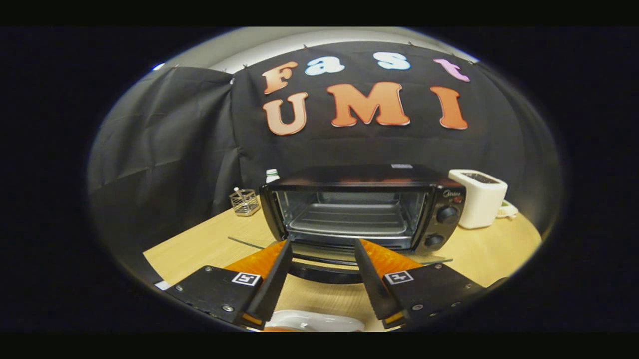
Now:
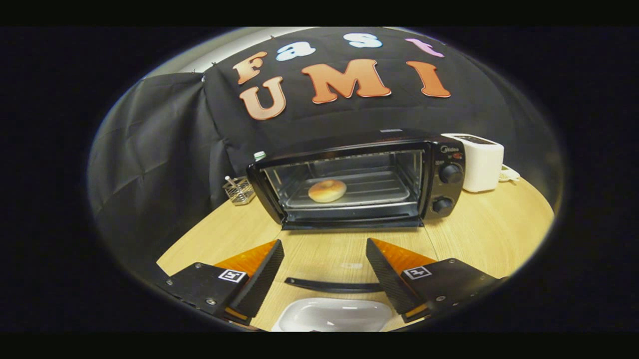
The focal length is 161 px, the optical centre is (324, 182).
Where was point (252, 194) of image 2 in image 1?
[256, 207]
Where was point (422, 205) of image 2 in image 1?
[416, 239]
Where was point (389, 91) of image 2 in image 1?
[408, 121]
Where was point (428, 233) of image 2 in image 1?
hidden
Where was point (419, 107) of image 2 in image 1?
[433, 139]
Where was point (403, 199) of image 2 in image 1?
[399, 233]
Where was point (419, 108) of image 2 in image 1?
[433, 140]
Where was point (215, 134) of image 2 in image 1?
[232, 141]
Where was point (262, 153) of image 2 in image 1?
[275, 171]
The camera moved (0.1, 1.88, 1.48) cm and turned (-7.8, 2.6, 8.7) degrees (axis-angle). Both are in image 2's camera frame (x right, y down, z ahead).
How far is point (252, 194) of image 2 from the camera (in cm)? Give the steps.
Same point in image 1: (256, 207)
Lens distortion: small
With the camera's turn undone = (256, 207) rotated by (7.8, -2.6, -8.7) degrees = (251, 196)
Disparity in y = 196 - 194 = 2 px, too small to triangulate
Depth ≈ 62.8 cm
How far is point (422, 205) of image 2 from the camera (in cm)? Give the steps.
Same point in image 1: (416, 239)
Lens distortion: too large to triangulate
Depth ≈ 23.7 cm
